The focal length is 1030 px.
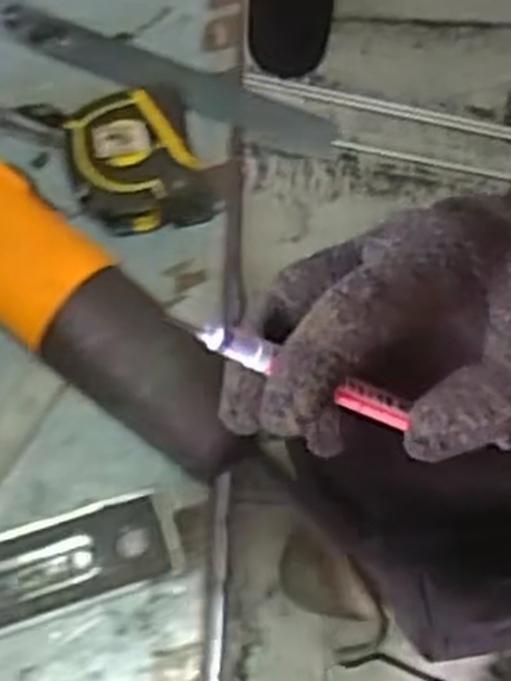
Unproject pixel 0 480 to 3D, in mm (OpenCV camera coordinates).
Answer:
(-125, 69, 510)

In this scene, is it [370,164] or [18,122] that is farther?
[370,164]

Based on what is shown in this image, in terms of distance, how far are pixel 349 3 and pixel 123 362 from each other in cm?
88.7

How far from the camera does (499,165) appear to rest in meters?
1.178

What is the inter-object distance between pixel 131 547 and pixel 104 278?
0.127 m

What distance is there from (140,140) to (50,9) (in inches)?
4.73

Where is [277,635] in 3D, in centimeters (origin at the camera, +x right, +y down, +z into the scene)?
(2.2, 29.1, 100.7)

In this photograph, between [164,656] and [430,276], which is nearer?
[430,276]

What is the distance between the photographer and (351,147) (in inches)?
46.94

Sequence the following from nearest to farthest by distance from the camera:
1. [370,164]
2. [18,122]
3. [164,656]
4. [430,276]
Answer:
1. [430,276]
2. [164,656]
3. [18,122]
4. [370,164]

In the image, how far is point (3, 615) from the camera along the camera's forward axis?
47.7 centimetres

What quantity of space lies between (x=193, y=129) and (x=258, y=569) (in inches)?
21.92

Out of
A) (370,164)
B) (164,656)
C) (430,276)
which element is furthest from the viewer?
(370,164)

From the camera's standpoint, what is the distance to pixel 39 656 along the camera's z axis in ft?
1.576

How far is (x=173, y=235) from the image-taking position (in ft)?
1.827

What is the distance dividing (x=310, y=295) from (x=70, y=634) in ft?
0.728

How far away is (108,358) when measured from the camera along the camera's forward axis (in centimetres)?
48.0

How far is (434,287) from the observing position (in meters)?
0.353

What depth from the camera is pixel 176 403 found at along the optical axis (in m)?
0.471

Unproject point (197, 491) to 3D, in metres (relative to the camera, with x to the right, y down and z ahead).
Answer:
(-0.028, 0.074, 0.506)

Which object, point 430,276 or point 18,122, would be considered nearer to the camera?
point 430,276

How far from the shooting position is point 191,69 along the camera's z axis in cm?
59.3

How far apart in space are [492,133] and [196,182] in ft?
2.490
